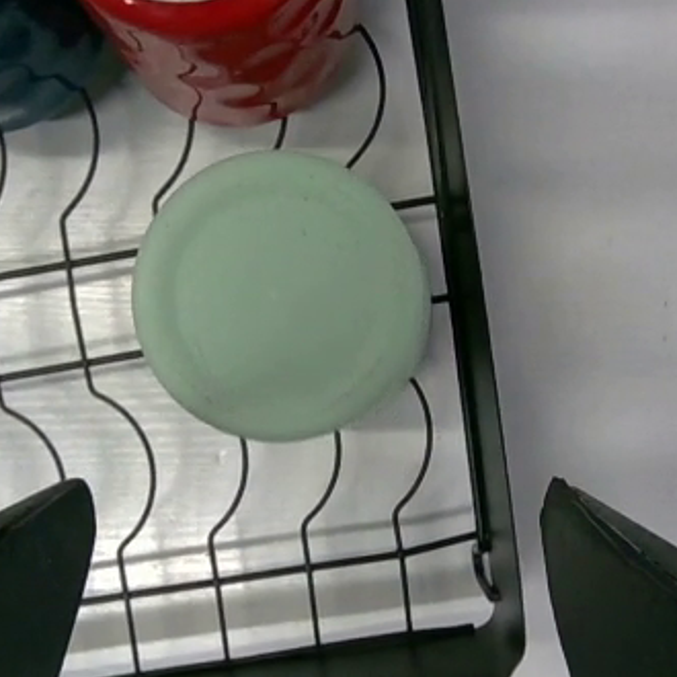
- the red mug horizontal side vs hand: Left.
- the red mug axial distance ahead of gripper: 12.9cm.
